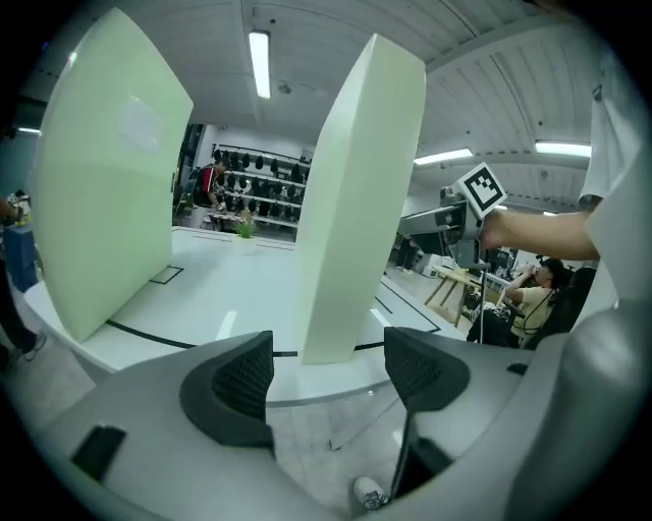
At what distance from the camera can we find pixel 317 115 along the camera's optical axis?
94.65 inches

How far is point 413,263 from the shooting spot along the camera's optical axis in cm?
405.0

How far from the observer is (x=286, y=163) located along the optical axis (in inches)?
107.56

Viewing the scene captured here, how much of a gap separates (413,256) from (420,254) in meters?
0.26

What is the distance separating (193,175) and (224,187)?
0.72 meters

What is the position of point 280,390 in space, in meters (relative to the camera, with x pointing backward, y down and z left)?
(-0.109, 0.121, 0.043)

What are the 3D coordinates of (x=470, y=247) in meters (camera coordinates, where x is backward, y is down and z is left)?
(-0.184, -0.013, -0.215)

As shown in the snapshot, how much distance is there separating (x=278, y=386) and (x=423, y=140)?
3.75m

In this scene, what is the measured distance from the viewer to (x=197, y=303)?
0.17 m

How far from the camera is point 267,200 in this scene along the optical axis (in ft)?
9.25

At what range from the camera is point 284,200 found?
297.1 centimetres

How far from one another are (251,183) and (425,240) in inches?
128.11

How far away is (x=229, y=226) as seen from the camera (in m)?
2.56

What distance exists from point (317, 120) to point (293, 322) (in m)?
3.79

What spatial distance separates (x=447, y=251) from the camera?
0.729 feet

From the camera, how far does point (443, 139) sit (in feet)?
6.54

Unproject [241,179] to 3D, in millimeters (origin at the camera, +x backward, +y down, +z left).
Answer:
(-2504, -1453, 1627)
